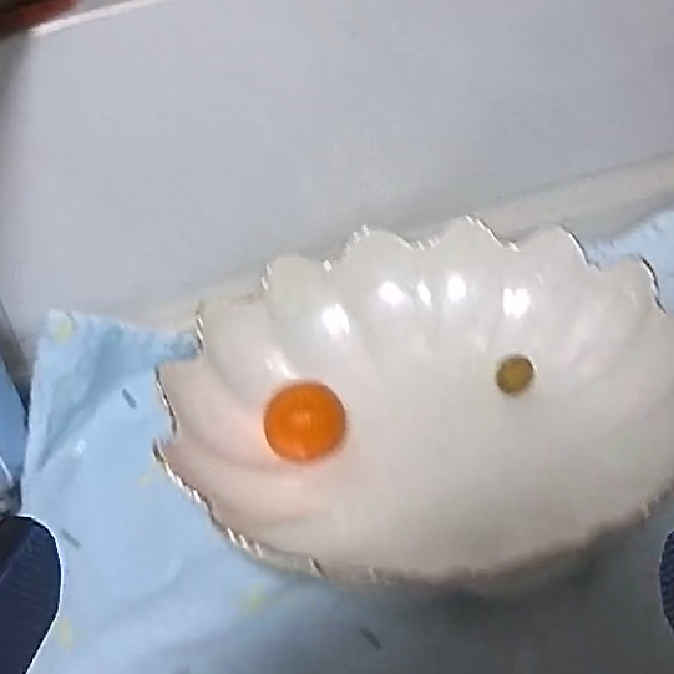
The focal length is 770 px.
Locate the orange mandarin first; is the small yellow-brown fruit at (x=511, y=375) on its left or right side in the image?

right

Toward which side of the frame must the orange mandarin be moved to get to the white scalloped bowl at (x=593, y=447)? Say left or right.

right

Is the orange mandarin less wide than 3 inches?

yes

